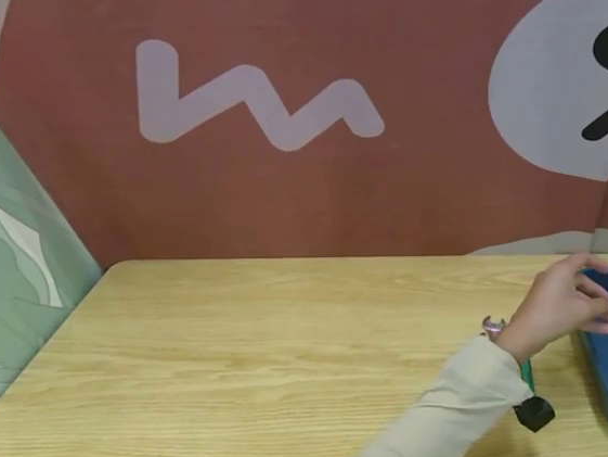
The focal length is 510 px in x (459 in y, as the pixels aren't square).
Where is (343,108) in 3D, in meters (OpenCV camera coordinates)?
(0.048, -0.156, 0.621)

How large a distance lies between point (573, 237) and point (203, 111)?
0.528 meters

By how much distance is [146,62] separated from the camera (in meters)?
0.656

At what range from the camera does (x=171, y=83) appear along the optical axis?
0.669 m

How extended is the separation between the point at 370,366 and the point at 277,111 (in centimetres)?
35.3

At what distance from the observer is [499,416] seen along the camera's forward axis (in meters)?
0.390

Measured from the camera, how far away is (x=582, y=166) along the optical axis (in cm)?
60.2

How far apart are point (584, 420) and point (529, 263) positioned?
0.910ft

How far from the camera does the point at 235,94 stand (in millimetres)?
652

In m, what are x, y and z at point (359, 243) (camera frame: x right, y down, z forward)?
(0.080, 0.024, 0.757)

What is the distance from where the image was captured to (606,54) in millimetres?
511

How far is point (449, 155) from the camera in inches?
24.82

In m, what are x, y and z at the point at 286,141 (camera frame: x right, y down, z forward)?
(-0.018, -0.118, 0.667)

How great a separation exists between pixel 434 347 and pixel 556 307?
225mm

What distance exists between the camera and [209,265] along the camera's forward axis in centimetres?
83.0

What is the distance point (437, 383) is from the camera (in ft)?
1.330
